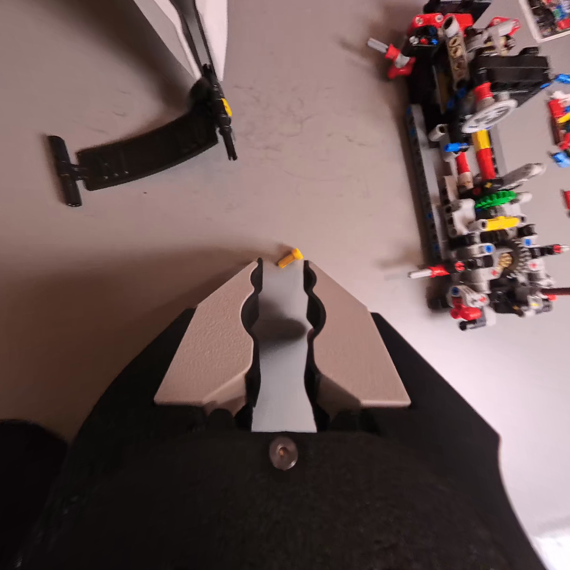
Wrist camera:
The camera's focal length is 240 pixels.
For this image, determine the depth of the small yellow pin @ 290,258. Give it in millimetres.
154
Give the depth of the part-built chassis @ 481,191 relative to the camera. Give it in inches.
6.3
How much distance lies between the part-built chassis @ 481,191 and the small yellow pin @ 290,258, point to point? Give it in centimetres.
13.5
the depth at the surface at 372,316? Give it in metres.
0.091
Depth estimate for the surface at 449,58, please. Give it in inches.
6.2
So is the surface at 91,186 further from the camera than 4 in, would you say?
Yes
